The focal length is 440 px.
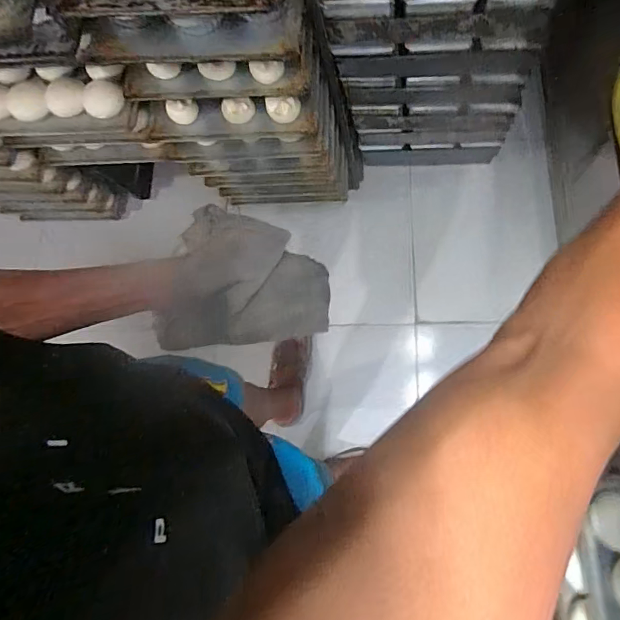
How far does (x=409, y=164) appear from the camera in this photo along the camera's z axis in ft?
4.316

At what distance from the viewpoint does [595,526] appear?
78.0 cm

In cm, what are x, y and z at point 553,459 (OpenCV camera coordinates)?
(9.0, 5.4, 15.5)

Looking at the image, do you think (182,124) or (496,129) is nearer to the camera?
(182,124)

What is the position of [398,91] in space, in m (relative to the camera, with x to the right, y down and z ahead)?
(0.199, -0.491, 0.896)

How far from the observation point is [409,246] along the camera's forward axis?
1354mm

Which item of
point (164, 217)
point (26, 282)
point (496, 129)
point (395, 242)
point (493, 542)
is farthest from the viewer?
point (164, 217)

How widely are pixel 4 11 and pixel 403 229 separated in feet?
3.386

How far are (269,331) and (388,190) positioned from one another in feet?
2.988

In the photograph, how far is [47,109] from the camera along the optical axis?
875mm

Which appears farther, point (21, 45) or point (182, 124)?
point (182, 124)

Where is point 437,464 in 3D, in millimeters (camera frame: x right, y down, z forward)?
(44, 51, 149)

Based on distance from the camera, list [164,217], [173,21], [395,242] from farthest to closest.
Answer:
1. [164,217]
2. [395,242]
3. [173,21]

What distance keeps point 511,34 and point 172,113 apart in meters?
0.644

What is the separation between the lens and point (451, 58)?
30.24 inches

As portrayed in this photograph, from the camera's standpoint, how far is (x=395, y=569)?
0.132 m

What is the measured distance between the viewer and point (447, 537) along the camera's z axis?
0.136 metres

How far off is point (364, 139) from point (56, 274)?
2.840 feet

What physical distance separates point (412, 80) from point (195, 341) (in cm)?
69.0

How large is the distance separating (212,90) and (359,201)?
710 mm

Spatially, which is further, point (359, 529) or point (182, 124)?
point (182, 124)

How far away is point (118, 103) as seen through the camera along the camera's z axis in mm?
846

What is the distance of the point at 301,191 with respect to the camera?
43.47 inches
